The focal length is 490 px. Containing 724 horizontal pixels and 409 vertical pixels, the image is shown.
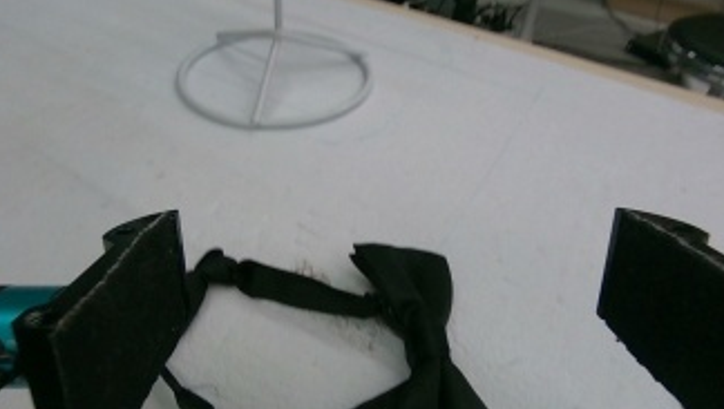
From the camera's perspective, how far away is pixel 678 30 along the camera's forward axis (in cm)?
103.6

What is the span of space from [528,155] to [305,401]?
20.0 cm

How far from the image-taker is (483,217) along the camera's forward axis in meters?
0.254

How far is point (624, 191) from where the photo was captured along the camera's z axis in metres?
0.280

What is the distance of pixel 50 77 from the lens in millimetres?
326

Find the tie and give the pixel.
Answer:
[349, 367]

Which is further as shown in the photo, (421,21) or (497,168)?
(421,21)

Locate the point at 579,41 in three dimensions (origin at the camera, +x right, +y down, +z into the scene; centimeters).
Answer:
(87.7, -65.8, 200.2)

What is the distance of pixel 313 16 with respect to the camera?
1.413 feet

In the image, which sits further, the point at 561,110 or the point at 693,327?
the point at 561,110

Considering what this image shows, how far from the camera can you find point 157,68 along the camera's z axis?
344 millimetres

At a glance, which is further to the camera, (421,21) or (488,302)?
(421,21)

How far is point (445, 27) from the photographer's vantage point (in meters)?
0.460

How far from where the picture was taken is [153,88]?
0.324 m

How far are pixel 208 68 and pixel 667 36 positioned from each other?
1.042 metres

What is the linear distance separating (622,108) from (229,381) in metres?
0.316

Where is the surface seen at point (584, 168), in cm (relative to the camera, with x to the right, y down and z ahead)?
(13.1, -2.1, 29.2)

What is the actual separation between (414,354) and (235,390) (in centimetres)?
6.8
